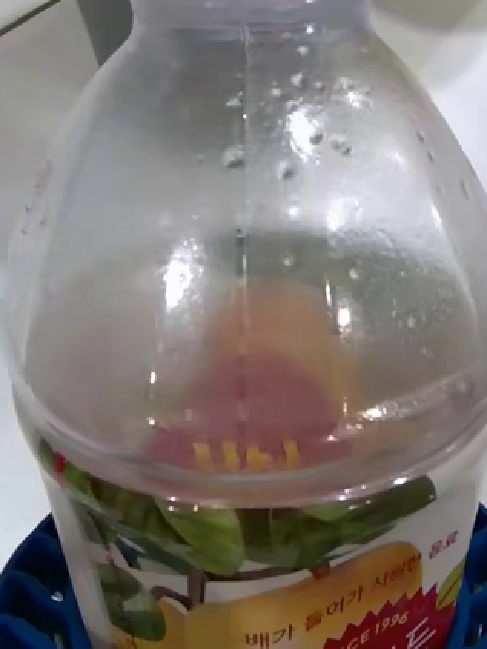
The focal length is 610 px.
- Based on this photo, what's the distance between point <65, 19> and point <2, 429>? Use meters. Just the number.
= 0.273
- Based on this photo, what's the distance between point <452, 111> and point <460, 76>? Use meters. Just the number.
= 0.032
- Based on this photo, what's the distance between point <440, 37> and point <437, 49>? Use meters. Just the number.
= 0.012
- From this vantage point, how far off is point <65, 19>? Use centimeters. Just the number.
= 40.6
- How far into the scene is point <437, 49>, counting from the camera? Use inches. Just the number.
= 17.1
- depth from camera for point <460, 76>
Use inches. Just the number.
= 16.9
